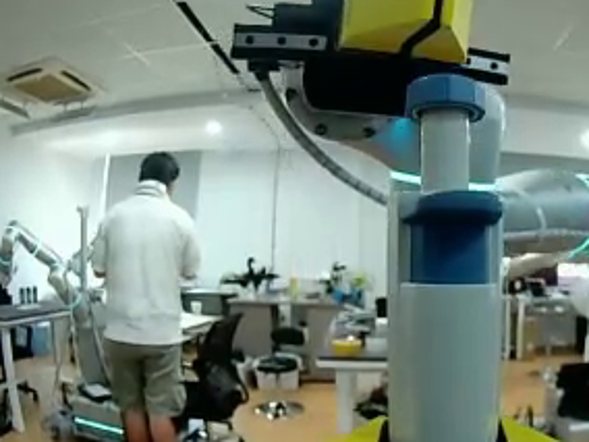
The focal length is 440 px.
**Work out how much farther the surface at x=368, y=243 lies from the camera than the surface at x=548, y=11 does.**
Roughly 3.03 metres.

**Where along the depth axis is the surface at x=540, y=310, counting from the camera?**
Roughly 3.96 metres.

**depth from camera for the surface at x=502, y=19**
Roughly 2.34 metres.

**From the camera, how far is the surface at x=251, y=173?**
Roughly 5.60 metres.

**Is the surface at x=262, y=237 out past 8.6 metres from the camera? Return a boolean.**
False

**Tell me if the surface at x=579, y=1 is beyond 4 metres from the camera. Return a boolean.**
False

